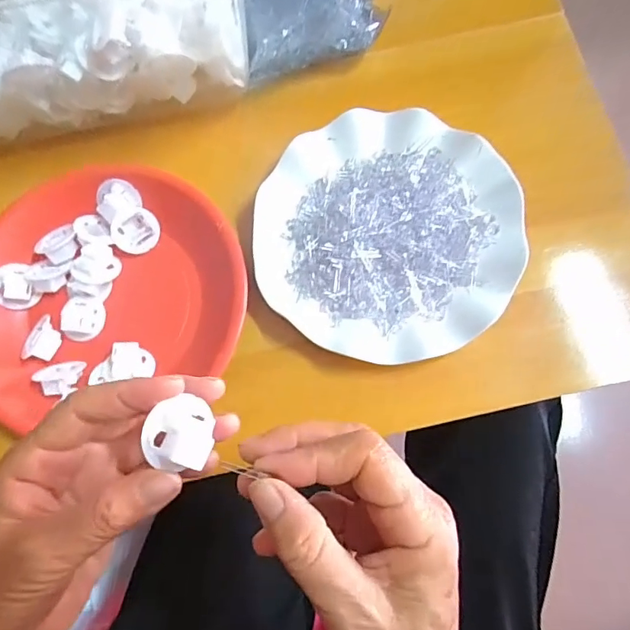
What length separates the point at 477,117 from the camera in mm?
402

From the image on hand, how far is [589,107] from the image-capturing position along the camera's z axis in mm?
369

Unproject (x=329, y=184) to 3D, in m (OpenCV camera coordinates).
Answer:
(0.011, -0.096, 0.352)

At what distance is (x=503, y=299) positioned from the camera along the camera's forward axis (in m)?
0.323

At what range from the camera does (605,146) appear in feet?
1.204

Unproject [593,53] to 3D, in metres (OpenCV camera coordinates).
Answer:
(0.899, -0.844, 1.558)

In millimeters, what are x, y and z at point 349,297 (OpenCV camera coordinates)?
(24, -12, 327)

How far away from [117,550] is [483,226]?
487 millimetres

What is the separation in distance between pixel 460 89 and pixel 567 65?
79mm

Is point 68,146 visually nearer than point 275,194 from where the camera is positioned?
No

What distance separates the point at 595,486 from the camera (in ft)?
4.119

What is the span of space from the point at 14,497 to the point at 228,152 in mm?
298

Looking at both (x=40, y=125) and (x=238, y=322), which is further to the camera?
(x=40, y=125)

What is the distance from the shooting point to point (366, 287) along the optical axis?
326 mm

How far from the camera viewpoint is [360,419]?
334mm

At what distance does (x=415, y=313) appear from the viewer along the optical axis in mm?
326

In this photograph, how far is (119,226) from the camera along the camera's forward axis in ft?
1.134

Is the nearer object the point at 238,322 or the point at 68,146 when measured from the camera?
the point at 238,322

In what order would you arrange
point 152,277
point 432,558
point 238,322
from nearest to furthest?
point 432,558 < point 238,322 < point 152,277

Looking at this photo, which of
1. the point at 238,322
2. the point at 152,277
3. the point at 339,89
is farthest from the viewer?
the point at 339,89

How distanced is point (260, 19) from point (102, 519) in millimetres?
362

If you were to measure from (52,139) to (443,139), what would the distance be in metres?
0.299

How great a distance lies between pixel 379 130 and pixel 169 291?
0.196 m
